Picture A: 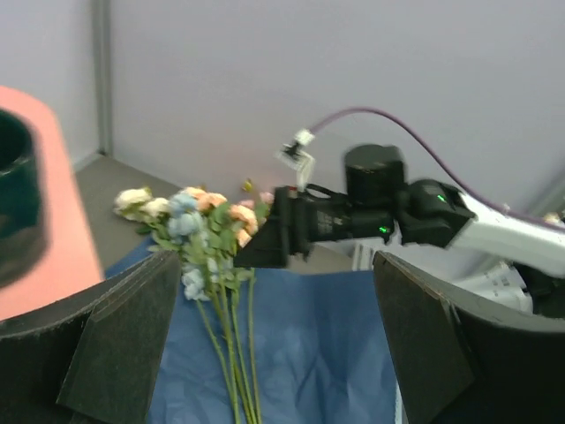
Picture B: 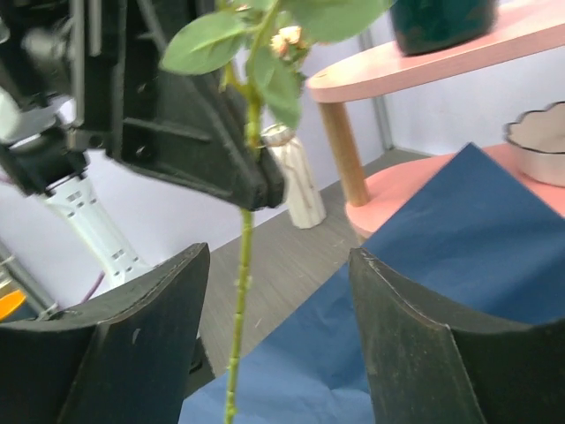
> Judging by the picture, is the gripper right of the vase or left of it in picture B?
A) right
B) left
B
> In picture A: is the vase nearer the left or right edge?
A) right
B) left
B
